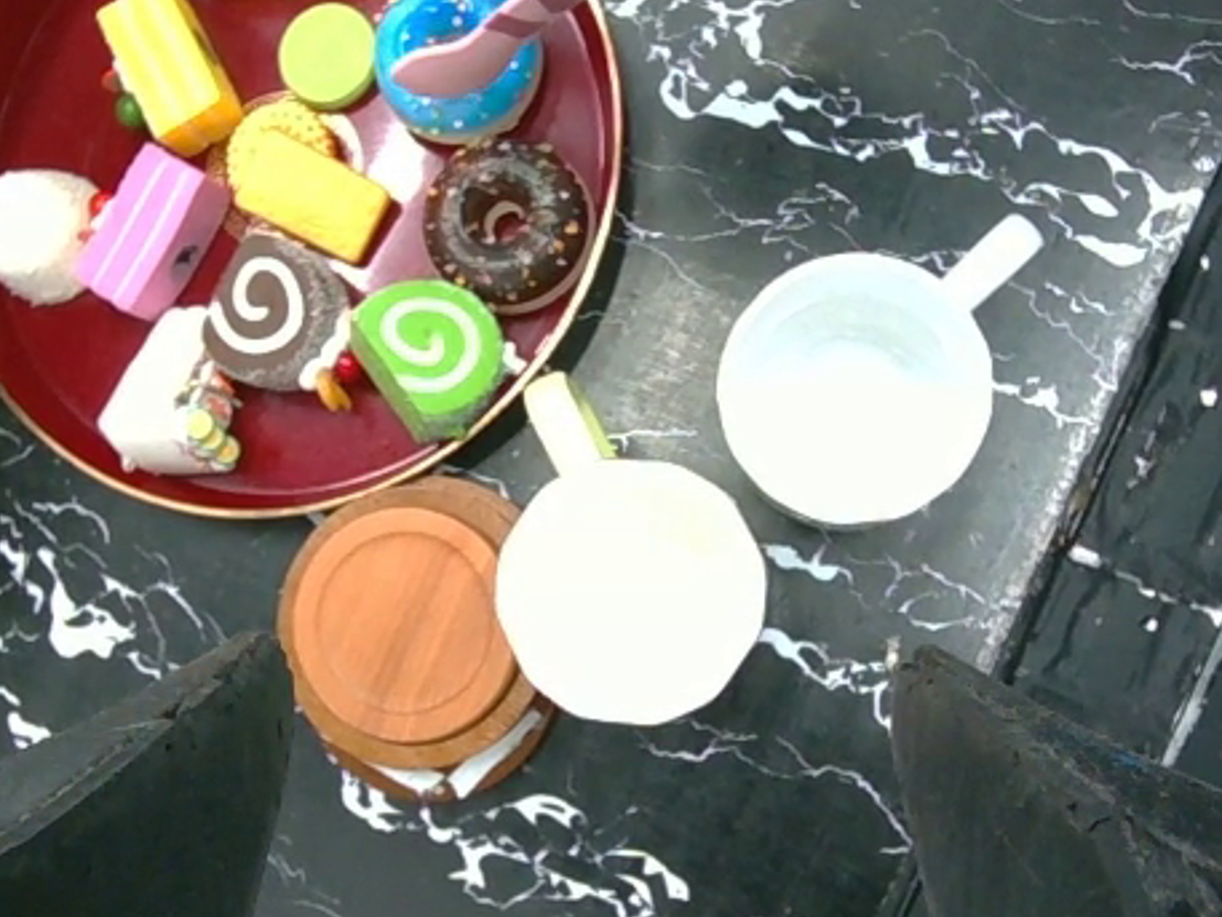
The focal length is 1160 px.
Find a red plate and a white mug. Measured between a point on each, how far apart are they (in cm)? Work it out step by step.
Red plate: pixel (30, 108), depth: about 51.6 cm
White mug: pixel (857, 375), depth: about 37.9 cm
Difference across the image: about 36.8 cm
Depth difference = 51.6 - 37.9 = 13.7 cm
Distance = sqrt(difference across the image^2 + depth difference^2) = sqrt(36.8^2 + 13.7^2) = 39.3 cm
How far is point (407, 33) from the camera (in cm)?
45.7
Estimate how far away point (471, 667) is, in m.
0.43
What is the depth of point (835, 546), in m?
0.46
